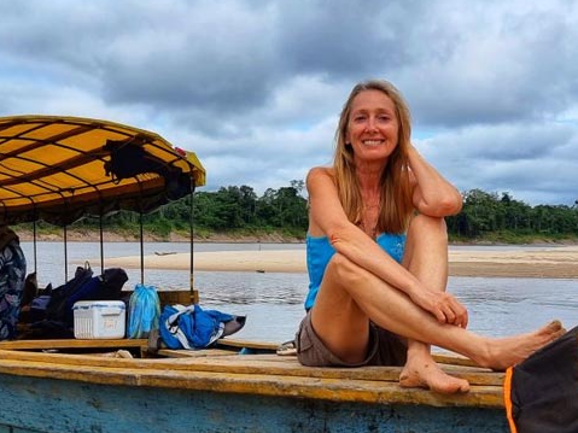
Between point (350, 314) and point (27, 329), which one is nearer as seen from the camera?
point (350, 314)

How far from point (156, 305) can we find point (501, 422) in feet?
13.0

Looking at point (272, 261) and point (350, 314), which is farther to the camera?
point (272, 261)

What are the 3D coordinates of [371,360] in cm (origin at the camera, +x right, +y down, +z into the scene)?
(33, 57, 313)

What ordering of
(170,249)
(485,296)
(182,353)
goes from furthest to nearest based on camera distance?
(170,249) → (485,296) → (182,353)

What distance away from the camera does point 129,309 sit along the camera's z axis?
6161 millimetres

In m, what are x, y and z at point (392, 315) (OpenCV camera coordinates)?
(0.36, 0.34, 2.70)

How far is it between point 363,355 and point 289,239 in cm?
7459

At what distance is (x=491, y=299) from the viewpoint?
19.3 meters

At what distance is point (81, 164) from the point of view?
23.3ft

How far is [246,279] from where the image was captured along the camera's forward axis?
96.0 feet

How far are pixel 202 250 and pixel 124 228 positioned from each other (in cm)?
690

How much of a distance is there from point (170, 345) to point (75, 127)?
1.72 m

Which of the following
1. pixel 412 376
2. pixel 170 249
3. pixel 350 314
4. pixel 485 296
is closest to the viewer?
pixel 412 376

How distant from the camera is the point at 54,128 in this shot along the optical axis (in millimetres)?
5919

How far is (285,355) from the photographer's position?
4.29 metres

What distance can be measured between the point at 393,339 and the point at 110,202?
5.58m

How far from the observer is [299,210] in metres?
77.2

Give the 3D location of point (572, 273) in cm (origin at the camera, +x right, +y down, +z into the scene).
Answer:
(1072, 216, 2989)

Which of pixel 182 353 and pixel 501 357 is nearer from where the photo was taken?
pixel 501 357

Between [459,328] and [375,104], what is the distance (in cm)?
102

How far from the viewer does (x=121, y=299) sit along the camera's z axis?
6504mm

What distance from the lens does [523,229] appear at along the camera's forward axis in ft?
249
